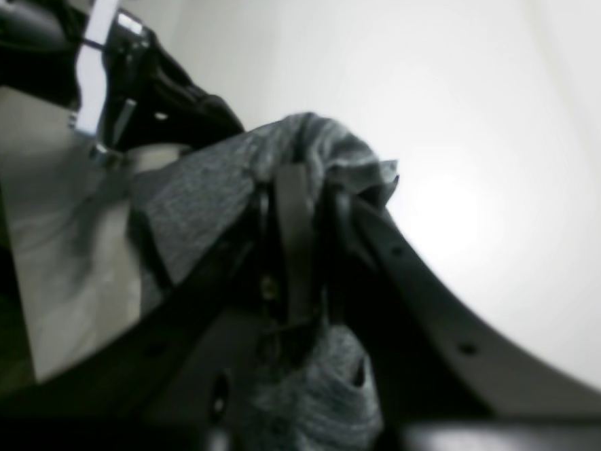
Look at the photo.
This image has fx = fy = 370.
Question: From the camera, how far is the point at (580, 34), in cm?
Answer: 31.4 cm

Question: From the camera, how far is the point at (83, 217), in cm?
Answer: 27.3 cm

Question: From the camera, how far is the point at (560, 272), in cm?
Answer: 23.3 cm

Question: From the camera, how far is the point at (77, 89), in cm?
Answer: 21.9 cm

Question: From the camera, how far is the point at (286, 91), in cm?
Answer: 30.9 cm

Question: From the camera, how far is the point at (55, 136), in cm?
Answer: 30.7 cm

